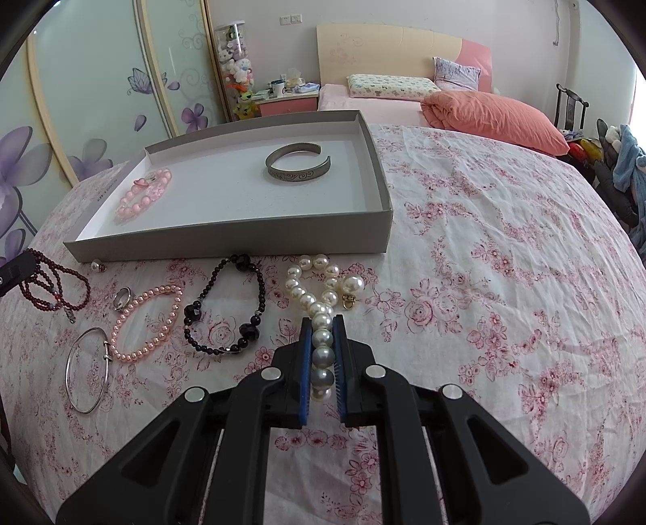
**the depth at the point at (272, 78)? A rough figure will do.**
166 centimeters

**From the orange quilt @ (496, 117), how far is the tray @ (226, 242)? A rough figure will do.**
115 centimeters

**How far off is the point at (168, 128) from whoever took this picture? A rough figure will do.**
118 centimeters

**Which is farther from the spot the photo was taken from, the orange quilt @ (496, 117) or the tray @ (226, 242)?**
The orange quilt

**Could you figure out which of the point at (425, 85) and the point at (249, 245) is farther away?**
The point at (425, 85)

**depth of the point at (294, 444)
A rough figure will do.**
9 centimeters

